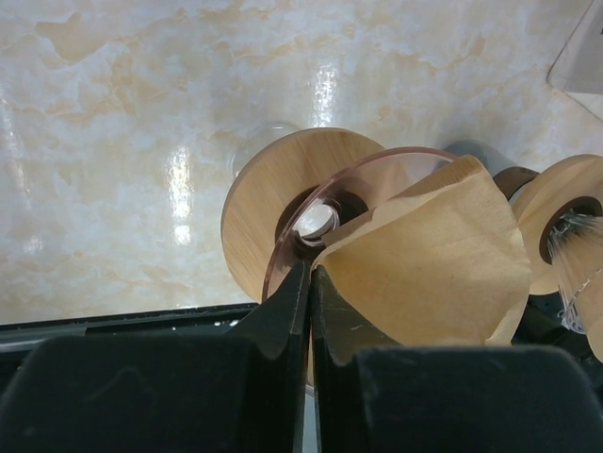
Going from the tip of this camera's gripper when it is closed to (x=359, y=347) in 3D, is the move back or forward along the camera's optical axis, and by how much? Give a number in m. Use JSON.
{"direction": "back", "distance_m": 0.079}

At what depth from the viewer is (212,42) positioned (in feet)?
0.944

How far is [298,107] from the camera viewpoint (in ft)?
1.078

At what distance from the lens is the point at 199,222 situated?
0.346m

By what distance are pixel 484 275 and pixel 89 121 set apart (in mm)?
296

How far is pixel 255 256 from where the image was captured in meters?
0.212

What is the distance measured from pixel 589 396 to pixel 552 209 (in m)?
0.293

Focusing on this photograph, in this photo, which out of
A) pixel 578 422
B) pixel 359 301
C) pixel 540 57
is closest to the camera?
pixel 578 422

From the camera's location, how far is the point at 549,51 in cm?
38.1

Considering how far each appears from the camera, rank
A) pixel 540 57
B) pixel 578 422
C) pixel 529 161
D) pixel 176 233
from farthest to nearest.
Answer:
1. pixel 529 161
2. pixel 540 57
3. pixel 176 233
4. pixel 578 422

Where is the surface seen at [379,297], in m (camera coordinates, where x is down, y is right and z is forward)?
(0.030, 0.031, 0.157)

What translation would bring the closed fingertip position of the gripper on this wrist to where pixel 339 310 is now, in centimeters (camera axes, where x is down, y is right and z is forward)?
(0.2, 0.8, -5.3)

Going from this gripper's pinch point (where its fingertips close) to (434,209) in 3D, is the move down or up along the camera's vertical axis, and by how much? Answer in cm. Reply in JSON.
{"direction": "up", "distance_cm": 2.7}

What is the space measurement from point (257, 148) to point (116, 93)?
12.0 cm

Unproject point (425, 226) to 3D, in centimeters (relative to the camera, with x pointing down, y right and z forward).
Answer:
(0.0, 5.1, 15.7)

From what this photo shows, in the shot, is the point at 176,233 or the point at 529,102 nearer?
the point at 176,233

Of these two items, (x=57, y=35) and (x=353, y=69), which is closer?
(x=57, y=35)

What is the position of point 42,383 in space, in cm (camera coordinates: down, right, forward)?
(1.4, -2.3, 3.2)

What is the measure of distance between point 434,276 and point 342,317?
0.086 m

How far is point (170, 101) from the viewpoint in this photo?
0.972 feet

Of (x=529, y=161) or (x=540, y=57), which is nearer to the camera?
(x=540, y=57)

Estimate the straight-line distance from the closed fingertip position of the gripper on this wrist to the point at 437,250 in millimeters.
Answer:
58

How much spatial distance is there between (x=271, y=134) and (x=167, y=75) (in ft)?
0.317

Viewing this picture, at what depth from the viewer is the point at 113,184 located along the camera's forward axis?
12.20 inches

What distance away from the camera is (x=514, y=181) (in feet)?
1.007

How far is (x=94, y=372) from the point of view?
0.032m

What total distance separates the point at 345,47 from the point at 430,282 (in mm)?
240
